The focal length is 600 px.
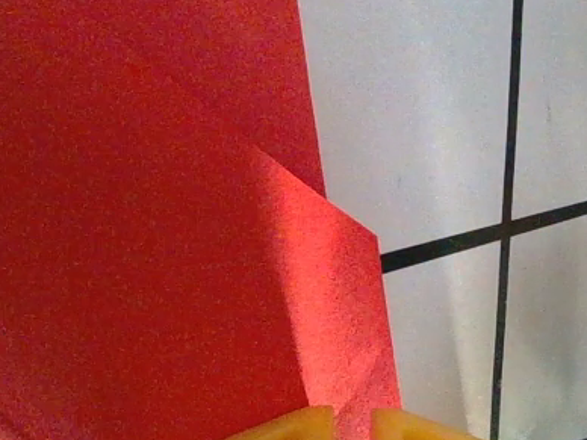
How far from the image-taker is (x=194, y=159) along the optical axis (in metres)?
0.07

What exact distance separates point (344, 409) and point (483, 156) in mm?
64

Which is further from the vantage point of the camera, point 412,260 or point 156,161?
point 412,260

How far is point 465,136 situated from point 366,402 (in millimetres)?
58

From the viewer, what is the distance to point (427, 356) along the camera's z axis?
125 millimetres

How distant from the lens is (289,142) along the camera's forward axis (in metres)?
0.08

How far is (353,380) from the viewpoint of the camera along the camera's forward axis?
0.307 ft

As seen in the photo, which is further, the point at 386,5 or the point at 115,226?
the point at 386,5

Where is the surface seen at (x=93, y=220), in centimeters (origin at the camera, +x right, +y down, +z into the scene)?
(-2.1, 0.0, 6.6)

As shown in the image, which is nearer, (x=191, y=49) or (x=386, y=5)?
(x=191, y=49)

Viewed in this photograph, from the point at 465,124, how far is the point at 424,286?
0.113 feet

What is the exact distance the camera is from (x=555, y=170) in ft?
0.48

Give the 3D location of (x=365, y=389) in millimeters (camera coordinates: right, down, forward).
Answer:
(12, 27, 96)

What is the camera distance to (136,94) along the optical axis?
6.7cm

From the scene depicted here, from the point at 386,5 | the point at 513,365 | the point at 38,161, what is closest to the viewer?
the point at 38,161

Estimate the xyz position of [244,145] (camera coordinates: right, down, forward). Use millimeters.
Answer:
(-6, -9, 73)

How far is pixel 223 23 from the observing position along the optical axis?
76 mm

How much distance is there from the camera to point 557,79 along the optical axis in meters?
0.14

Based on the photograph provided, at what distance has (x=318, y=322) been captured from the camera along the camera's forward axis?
8.5 centimetres

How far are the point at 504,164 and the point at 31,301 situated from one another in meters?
0.10

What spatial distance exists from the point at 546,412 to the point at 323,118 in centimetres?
11.8

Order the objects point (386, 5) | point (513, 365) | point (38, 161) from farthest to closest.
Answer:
point (513, 365) > point (386, 5) > point (38, 161)
